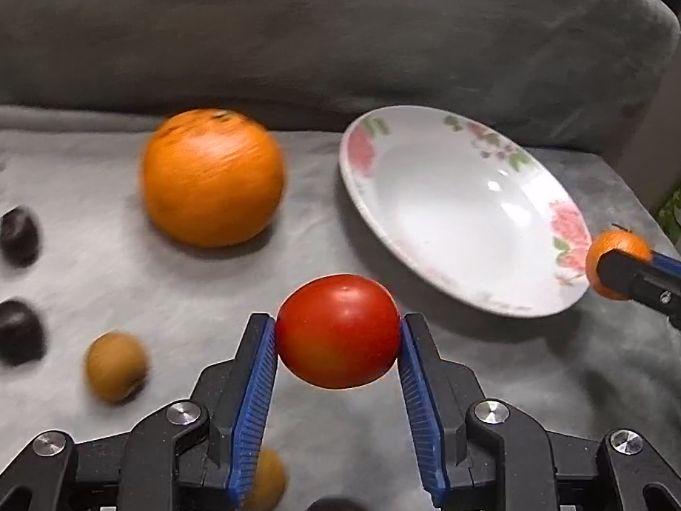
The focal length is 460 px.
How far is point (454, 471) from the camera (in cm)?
6.7
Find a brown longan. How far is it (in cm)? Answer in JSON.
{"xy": [268, 480], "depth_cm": 13.4}
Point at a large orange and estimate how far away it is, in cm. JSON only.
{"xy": [214, 177], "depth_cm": 19.1}
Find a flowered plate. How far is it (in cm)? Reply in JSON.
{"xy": [368, 131], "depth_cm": 28.9}
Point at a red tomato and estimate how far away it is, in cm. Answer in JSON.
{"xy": [338, 332], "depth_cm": 10.6}
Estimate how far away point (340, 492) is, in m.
0.15
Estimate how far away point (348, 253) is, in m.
0.25
